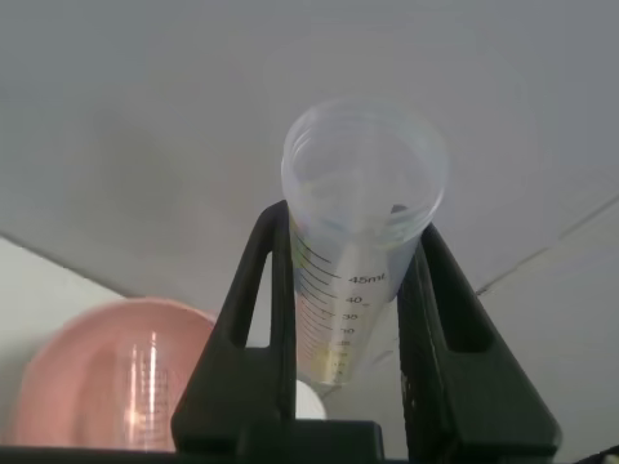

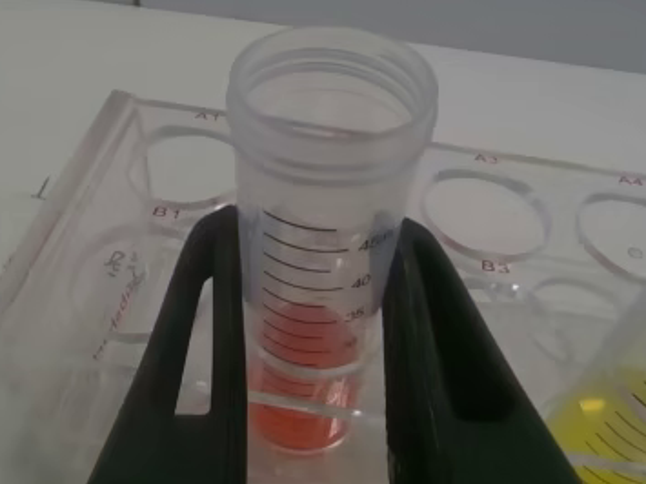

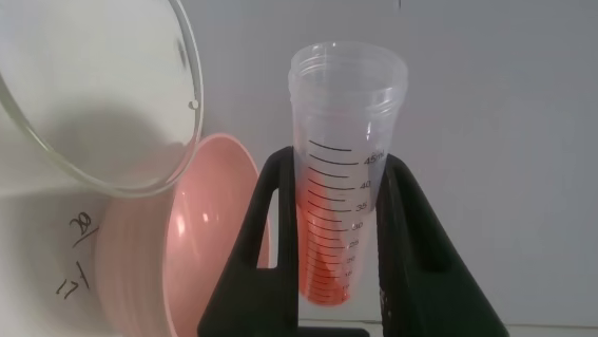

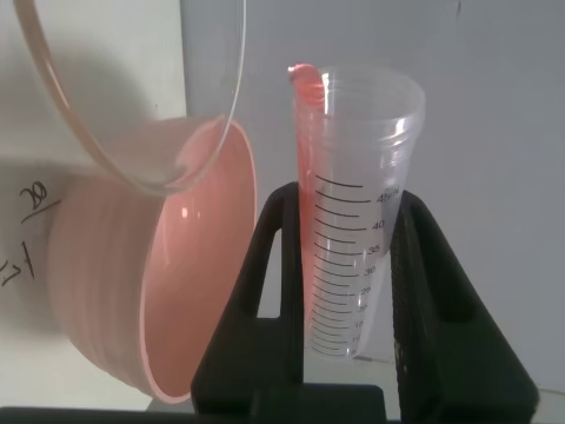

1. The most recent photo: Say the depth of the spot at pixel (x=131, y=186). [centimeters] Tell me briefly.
15cm from the camera.
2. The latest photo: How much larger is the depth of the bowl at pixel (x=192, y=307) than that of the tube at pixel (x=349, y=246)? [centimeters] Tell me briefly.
That's about 15cm.
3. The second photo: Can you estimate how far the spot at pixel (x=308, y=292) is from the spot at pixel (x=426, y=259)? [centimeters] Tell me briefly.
They're about 2cm apart.
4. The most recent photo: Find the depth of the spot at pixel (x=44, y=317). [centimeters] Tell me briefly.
About 20cm from the camera.
